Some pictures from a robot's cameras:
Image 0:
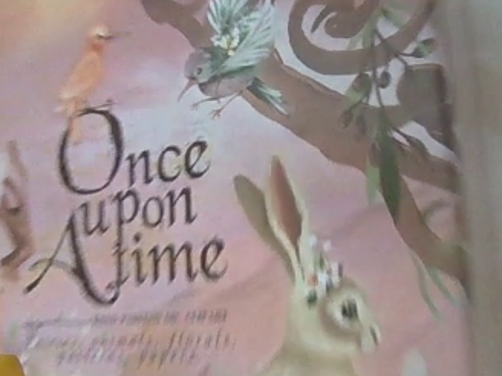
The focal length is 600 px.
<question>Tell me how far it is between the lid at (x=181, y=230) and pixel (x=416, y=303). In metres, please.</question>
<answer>0.069</answer>
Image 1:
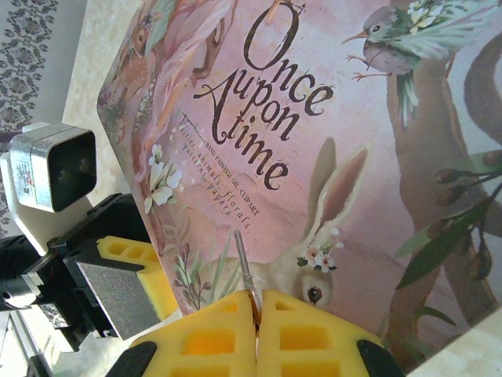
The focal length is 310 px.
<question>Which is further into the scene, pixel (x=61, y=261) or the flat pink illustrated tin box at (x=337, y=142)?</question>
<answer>pixel (x=61, y=261)</answer>
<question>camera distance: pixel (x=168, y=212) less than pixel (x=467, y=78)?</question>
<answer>No</answer>
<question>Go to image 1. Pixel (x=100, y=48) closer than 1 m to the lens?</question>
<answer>Yes</answer>
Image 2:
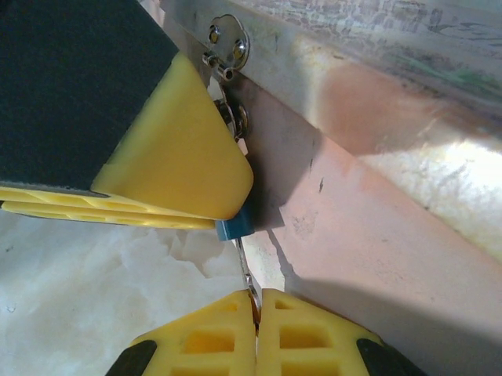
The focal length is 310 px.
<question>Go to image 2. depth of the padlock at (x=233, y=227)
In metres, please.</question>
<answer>0.088</answer>
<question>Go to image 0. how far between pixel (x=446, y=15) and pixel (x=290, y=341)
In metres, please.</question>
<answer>0.089</answer>
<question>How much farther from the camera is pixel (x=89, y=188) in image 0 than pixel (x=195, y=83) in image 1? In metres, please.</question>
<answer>0.042</answer>
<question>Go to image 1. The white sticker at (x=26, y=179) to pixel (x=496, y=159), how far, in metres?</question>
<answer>0.197</answer>
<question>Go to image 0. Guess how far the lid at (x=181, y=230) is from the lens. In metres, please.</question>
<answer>0.172</answer>
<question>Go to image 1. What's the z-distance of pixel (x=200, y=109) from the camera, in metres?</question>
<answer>0.143</answer>
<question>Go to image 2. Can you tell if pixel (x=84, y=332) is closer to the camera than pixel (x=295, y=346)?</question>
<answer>No</answer>
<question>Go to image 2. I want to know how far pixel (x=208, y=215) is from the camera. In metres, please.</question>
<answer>0.078</answer>
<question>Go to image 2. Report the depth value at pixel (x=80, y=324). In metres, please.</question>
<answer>0.185</answer>
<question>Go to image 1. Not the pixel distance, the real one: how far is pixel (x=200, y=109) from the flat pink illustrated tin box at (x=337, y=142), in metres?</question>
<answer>0.075</answer>
